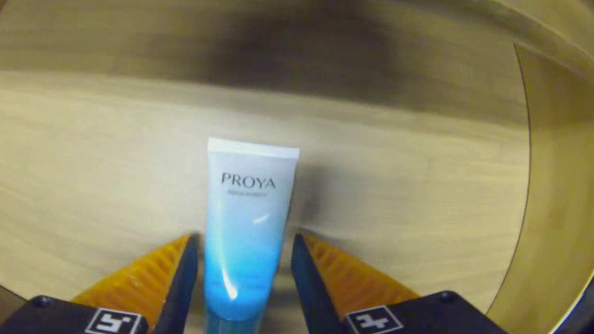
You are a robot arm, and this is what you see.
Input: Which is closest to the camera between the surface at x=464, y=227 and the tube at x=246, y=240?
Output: the tube at x=246, y=240
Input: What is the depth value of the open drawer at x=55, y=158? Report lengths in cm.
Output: 12.5cm
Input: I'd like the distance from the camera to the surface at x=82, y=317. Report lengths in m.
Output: 0.060m
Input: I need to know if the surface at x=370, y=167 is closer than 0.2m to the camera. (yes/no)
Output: yes
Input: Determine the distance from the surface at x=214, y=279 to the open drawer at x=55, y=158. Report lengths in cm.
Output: 11.8cm
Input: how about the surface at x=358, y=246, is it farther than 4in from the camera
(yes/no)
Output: yes
